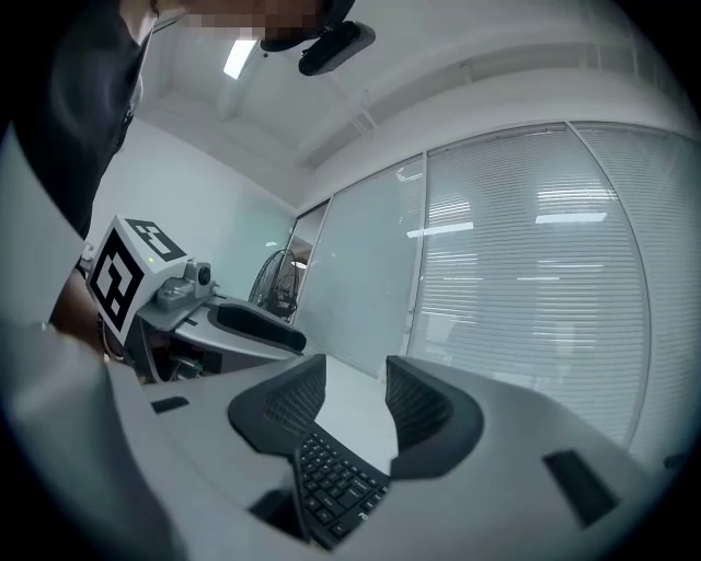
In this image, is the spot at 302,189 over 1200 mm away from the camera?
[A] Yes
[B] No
A
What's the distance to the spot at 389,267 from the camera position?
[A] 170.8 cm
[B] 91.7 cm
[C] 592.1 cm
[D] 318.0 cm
B
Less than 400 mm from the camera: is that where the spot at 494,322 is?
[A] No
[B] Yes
A
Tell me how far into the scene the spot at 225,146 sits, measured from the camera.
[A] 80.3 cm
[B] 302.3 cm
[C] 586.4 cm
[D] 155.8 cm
D
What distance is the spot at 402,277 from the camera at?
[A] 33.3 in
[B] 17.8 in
A
